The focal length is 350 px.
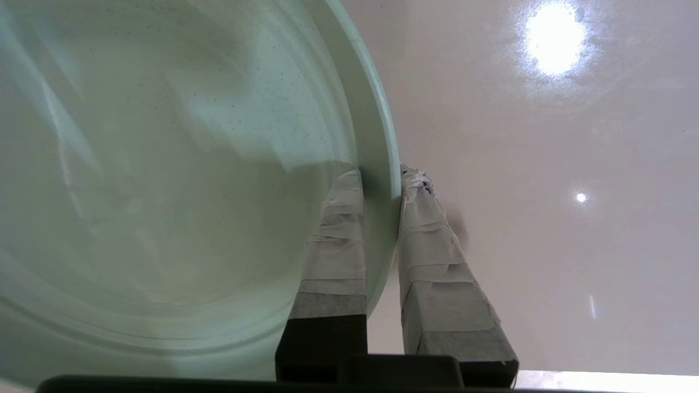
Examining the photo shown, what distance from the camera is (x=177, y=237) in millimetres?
192

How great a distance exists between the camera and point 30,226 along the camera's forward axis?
177 millimetres

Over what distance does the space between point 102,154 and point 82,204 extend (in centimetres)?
3.1

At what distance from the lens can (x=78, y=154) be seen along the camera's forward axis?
177mm

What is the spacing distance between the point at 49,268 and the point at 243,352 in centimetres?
11.1

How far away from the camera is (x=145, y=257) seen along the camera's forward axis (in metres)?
0.194

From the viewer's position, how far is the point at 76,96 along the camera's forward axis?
0.167 meters

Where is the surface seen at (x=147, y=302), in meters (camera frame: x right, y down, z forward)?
(-0.115, 0.059, 0.196)

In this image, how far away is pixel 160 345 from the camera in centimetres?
19.0

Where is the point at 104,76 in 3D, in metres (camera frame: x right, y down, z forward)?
(-0.116, -0.057, 0.164)

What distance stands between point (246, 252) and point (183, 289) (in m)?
0.043

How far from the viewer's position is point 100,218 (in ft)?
0.616

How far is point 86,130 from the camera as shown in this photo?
17.4cm

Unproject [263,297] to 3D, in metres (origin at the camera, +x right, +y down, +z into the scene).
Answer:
(-0.048, 0.055, 0.192)

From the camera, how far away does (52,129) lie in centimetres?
16.9

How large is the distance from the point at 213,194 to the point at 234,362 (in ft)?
0.293
